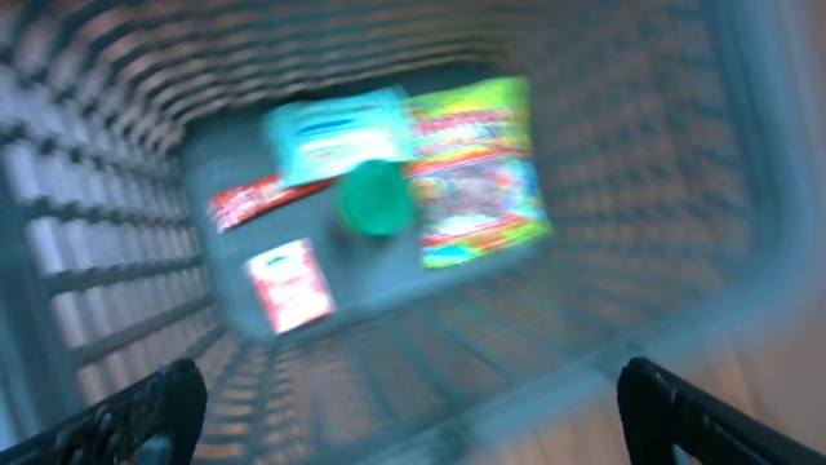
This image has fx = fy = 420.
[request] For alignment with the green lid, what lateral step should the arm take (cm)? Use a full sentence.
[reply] Laterally, the green lid lies away from the gripper tips by 3.2 cm to the left.
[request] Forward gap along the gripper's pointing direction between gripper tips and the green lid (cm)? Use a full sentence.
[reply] The axial distance from the jaws to the green lid is 25.7 cm.
